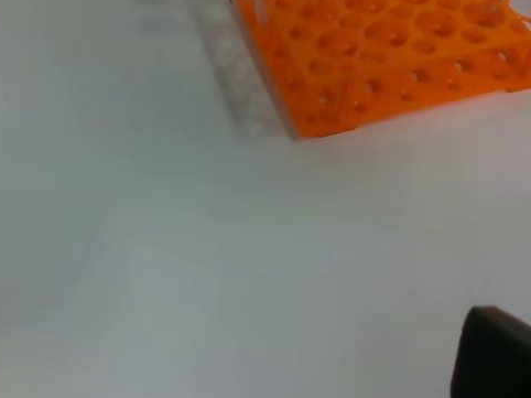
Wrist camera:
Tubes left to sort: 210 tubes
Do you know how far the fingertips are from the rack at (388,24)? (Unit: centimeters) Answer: Close to 35.2 cm.
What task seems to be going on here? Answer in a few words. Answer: Possibly lab tube handling
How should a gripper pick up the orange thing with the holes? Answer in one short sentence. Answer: Grip it gently by its outer edge and keep it level as it is lifted.
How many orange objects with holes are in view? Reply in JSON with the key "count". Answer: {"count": 1}
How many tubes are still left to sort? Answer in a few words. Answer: 210 tubes
